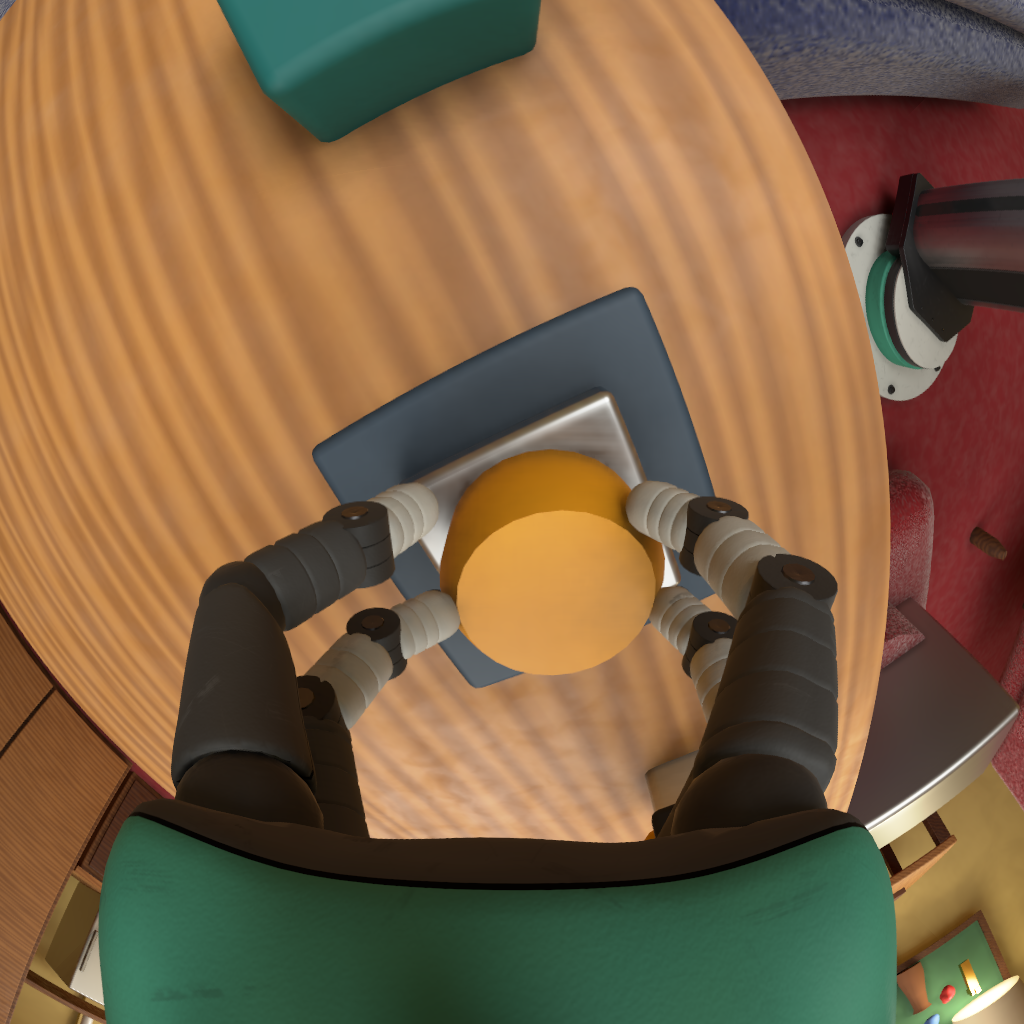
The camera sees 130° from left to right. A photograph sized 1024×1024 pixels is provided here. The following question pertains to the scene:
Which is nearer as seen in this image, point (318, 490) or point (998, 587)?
point (318, 490)

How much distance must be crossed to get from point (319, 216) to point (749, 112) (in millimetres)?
182

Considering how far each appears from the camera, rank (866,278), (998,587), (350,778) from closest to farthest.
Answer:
(350,778)
(866,278)
(998,587)

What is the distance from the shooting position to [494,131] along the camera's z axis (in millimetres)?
125

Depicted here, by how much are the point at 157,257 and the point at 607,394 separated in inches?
8.14

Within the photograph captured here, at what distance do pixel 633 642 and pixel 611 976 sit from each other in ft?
0.691

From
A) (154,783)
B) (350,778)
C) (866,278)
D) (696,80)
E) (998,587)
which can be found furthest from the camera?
(154,783)

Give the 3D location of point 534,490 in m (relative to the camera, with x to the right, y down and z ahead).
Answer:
(0.006, -0.006, 0.129)

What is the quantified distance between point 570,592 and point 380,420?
0.097m

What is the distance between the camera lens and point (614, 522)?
126mm

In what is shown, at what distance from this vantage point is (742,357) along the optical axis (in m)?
0.161

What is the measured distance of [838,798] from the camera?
0.329 meters

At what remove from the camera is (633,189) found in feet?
0.442

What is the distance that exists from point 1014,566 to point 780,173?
7.979 feet

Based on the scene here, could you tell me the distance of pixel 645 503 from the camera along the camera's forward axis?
0.389 ft

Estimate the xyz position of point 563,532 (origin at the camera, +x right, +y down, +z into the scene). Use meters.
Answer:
(0.015, 0.006, 0.126)

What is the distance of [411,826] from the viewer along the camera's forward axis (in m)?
0.298

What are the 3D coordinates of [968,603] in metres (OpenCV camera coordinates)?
(1.923, 0.386, 1.166)

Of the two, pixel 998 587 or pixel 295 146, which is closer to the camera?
pixel 295 146

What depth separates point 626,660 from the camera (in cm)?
22.2

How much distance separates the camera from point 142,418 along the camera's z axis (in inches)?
6.48

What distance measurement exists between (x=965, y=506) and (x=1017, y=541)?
0.672 meters

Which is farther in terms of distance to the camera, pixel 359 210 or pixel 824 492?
pixel 824 492
